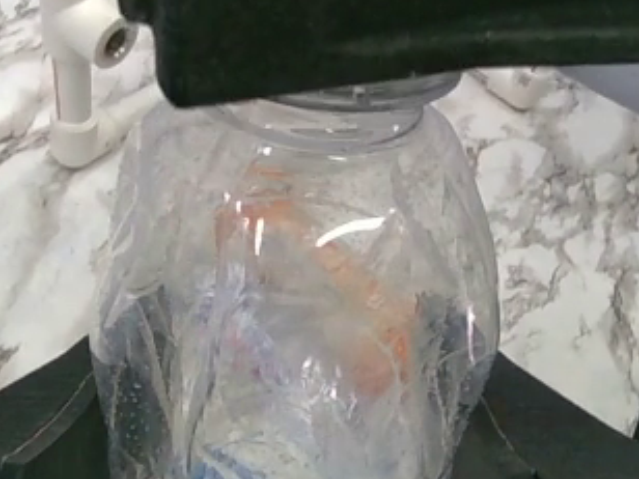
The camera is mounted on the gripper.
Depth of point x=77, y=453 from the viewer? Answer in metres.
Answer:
Roughly 0.090 metres from the viewpoint.
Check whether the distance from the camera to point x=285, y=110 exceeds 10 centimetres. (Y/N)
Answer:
N
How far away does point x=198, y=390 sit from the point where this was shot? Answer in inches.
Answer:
Depth: 3.4 inches.
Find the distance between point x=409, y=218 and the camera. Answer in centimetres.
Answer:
8.8 centimetres.
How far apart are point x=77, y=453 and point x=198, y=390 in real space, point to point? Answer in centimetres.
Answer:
That's roughly 1.6 centimetres.
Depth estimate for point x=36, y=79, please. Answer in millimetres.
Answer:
659 millimetres, roughly.
